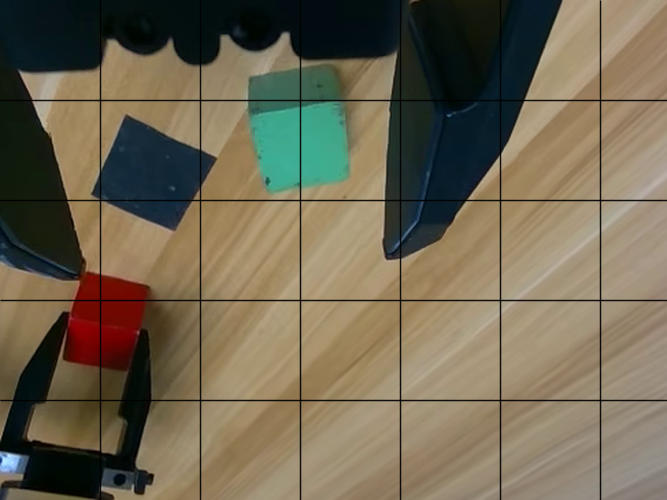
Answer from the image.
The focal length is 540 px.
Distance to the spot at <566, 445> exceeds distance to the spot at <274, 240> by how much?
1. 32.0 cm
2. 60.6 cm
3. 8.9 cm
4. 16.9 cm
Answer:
4.
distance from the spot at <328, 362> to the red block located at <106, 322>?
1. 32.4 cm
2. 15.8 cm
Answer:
2.
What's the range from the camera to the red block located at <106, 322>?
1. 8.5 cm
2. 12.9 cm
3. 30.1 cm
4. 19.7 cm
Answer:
3.
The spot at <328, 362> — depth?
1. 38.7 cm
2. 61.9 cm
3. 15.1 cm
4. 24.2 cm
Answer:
1.
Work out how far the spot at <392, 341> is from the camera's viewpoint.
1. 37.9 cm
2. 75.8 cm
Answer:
1.
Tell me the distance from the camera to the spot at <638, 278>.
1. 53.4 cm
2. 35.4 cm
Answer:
2.
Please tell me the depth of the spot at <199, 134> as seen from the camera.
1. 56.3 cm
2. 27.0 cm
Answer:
2.
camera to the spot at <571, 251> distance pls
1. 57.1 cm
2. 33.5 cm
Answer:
2.
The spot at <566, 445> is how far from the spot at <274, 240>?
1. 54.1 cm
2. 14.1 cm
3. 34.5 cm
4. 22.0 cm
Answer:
3.
